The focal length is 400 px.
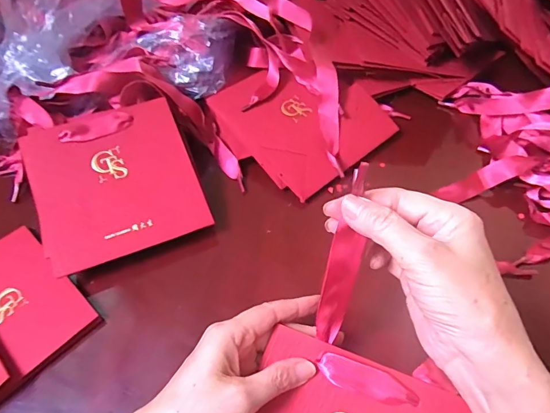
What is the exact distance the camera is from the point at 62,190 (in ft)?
1.16

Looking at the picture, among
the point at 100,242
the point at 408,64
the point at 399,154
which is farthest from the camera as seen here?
the point at 399,154

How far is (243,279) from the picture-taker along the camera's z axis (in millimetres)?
362

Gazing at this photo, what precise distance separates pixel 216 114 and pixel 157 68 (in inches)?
2.90

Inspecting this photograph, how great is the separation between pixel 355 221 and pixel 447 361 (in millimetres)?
90

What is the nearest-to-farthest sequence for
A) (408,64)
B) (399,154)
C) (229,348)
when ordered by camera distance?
(229,348), (408,64), (399,154)

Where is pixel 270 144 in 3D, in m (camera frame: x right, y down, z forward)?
(-0.005, -0.063, 0.420)

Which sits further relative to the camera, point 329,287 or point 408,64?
point 408,64

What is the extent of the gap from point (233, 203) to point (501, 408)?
0.919 feet

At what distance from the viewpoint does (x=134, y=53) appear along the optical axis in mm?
419

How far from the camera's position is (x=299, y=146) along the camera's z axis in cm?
41.5

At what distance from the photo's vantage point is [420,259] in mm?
203

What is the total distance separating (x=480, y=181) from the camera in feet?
1.26

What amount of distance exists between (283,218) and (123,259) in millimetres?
152

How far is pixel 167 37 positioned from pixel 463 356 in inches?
15.57

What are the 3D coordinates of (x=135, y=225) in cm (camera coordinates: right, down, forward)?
(-12.5, 1.7, 35.2)

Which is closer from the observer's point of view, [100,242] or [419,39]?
[100,242]

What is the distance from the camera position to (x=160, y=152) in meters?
0.38

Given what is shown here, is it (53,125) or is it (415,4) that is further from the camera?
(415,4)

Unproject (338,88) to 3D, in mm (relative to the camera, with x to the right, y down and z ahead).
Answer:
(65, -120, 422)

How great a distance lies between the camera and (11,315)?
1.061 feet

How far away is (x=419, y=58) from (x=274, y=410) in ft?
1.34

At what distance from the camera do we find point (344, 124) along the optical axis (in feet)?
1.39
